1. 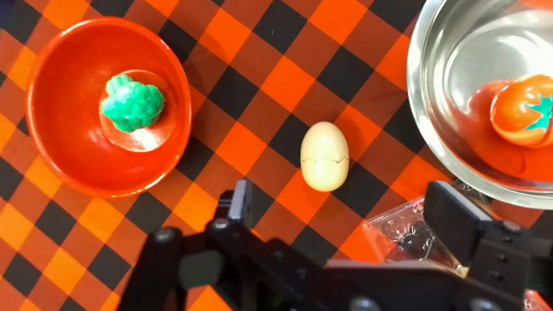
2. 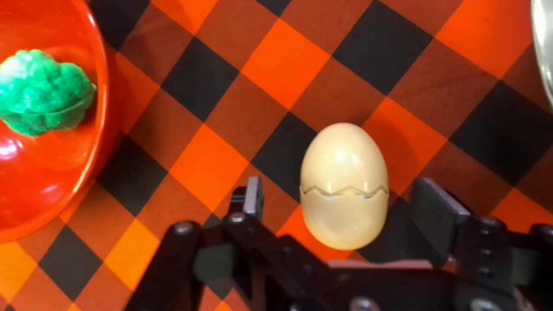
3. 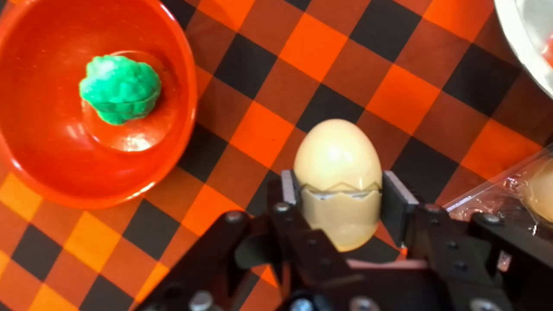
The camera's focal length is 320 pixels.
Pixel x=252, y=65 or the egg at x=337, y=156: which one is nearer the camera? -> The egg at x=337, y=156.
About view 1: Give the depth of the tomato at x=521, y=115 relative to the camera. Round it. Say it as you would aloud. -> Twenty-six centimetres.
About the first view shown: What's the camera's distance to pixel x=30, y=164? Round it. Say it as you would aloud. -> Thirty-seven centimetres.
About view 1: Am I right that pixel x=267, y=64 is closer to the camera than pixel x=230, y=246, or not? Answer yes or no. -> No.
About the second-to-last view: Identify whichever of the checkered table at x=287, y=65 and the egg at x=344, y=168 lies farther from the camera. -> The checkered table.
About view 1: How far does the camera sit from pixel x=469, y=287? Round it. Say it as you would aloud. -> Eight centimetres.
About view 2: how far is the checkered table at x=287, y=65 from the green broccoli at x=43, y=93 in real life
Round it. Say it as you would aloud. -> Fourteen centimetres.
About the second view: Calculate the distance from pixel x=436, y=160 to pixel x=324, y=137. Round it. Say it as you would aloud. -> Seven centimetres.
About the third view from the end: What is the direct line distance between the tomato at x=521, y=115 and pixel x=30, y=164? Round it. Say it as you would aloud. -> Fifty centimetres.
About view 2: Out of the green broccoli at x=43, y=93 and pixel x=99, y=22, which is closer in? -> The green broccoli at x=43, y=93.
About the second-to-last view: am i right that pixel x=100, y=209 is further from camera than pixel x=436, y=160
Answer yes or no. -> Yes.
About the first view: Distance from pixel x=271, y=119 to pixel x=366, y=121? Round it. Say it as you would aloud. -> Ten centimetres.
